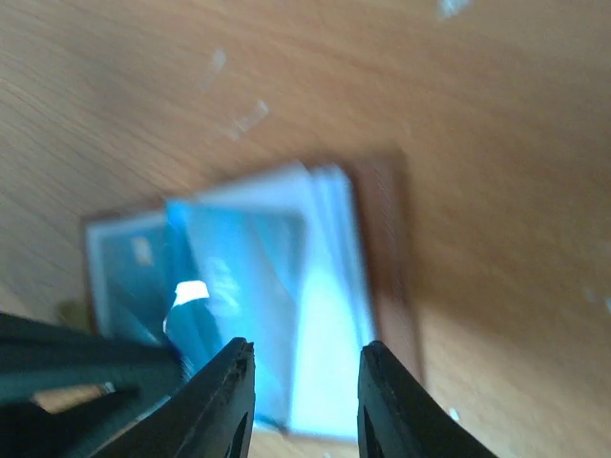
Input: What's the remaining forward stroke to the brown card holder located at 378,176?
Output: 5.8 cm
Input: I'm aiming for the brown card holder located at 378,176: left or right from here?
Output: right
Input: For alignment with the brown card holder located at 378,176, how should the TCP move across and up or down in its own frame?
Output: right by 2.4 cm / up by 2.7 cm
